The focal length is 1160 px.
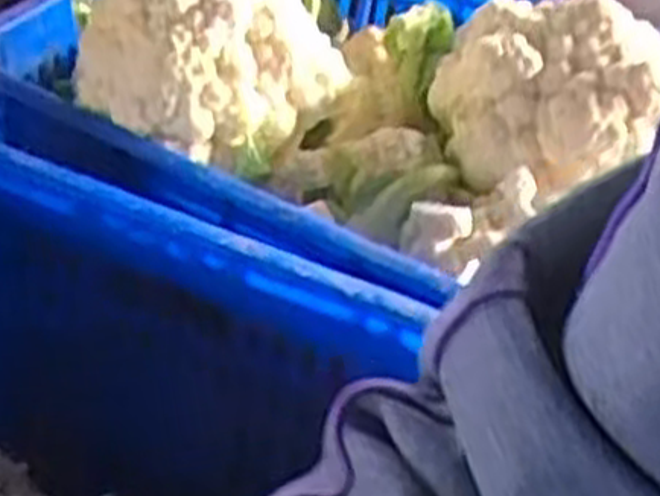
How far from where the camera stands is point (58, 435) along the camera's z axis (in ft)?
2.42

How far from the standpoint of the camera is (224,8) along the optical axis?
676mm

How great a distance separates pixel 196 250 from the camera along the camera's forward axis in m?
0.60

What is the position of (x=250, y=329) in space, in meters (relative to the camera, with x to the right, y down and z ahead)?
(-0.043, 0.044, 0.626)

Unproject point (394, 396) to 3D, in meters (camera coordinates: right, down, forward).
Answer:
(0.018, 0.041, 0.323)

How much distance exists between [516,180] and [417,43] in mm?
152

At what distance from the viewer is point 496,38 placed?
0.75 metres

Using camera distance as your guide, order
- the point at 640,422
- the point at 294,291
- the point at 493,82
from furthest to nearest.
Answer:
the point at 493,82
the point at 294,291
the point at 640,422

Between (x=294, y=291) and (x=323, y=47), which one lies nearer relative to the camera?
(x=294, y=291)

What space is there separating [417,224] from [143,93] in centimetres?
17.5

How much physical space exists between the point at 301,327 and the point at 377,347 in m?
0.04

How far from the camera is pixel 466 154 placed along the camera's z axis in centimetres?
73.2

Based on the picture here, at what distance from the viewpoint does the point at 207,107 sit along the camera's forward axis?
672 millimetres

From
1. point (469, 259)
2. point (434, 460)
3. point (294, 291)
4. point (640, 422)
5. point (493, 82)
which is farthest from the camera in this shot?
point (493, 82)

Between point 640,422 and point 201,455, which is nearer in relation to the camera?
point 640,422

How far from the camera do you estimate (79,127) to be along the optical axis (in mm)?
675

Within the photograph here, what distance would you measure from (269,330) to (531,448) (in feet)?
1.17

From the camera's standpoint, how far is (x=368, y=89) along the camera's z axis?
80.9 cm

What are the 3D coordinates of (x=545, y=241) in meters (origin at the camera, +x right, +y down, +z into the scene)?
(0.055, -0.002, 0.304)

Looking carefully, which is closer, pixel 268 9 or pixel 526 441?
pixel 526 441

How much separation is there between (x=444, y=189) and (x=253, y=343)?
16.7cm

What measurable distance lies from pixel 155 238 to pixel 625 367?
1.269 feet

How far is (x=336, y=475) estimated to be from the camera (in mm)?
323
